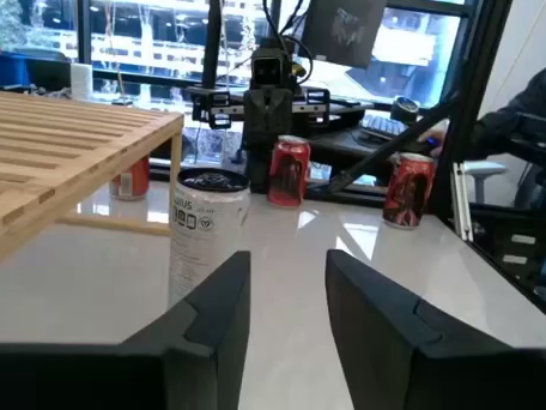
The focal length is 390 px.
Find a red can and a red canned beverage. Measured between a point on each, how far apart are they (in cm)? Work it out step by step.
Red can: at (290, 162), depth ~ 66.9 cm
Red canned beverage: at (131, 184), depth ~ 65.1 cm
Difference across the image ~ 27.2 cm
Depth difference = 66.9 - 65.1 = 1.8 cm
Distance = sqrt(difference across the image**2 + depth difference**2) = sqrt(27.2**2 + 1.8**2) = 27.3 cm
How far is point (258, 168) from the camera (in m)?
0.756
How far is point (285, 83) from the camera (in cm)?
58.8
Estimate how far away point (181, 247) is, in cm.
27.8
